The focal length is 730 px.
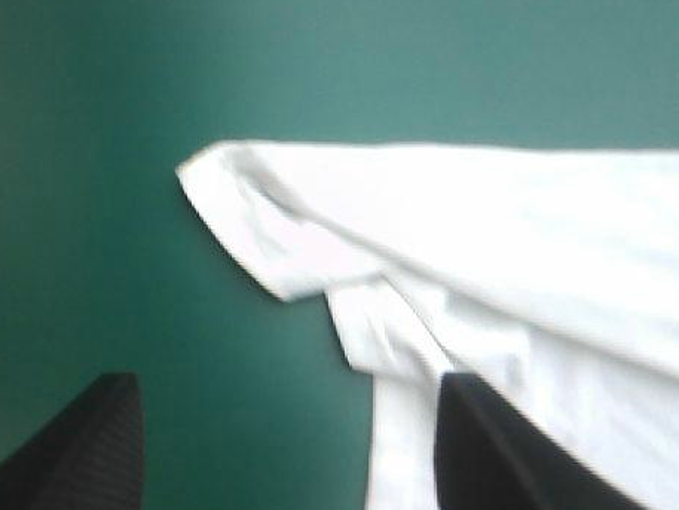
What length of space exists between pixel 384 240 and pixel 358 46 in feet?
0.369

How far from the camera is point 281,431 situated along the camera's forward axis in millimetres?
361

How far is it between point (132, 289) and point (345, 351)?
11.3 centimetres

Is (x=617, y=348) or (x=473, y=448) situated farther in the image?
(x=617, y=348)

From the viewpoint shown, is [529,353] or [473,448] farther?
[529,353]

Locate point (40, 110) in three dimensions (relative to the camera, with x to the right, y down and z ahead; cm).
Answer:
(-16.3, -7.9, 39.0)

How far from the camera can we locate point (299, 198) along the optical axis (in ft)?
1.239

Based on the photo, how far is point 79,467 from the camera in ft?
0.287

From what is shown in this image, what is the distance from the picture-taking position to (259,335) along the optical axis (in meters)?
0.370

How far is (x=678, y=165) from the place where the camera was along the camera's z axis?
0.394m

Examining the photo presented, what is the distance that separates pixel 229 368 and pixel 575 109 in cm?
22.7

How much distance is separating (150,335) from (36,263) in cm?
7.2

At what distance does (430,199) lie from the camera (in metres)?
0.383

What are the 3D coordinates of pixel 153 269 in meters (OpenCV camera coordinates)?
(-0.096, 0.008, 0.374)

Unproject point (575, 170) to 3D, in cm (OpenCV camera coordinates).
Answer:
(12.2, -4.4, 39.0)

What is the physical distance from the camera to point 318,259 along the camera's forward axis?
373 mm

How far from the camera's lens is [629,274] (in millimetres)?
381

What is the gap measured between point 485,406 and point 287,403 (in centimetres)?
26.8

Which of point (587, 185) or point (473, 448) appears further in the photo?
point (587, 185)

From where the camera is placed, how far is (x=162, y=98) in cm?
39.4

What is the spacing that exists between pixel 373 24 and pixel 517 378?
0.667ft
